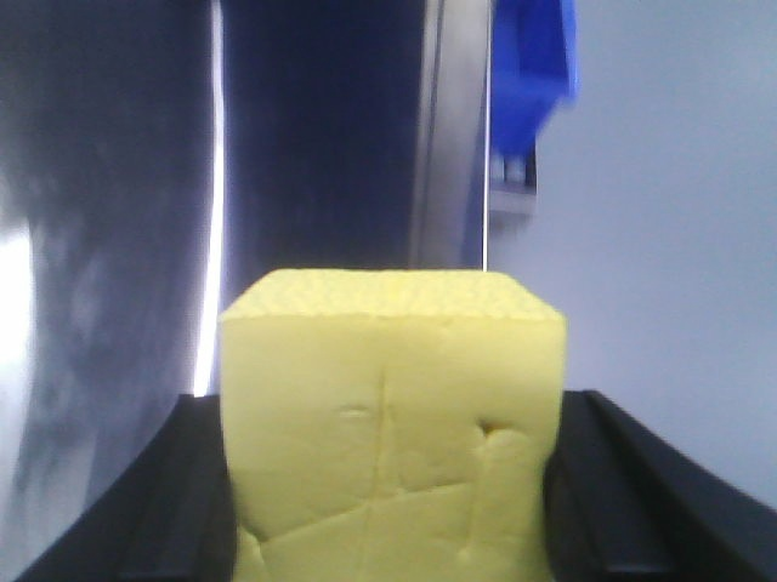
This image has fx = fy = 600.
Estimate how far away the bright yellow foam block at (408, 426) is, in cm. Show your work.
Real size ≈ 5.2 cm
Edges: (223, 426), (556, 426)
Apparent size = 556 - 223 = 333 px
Distance from the camera = focal length * real size / apparent size = 600 * 5.2 / 333 = 9.4 cm
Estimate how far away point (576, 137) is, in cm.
127.2
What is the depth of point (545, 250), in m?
1.19
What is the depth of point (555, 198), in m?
1.23
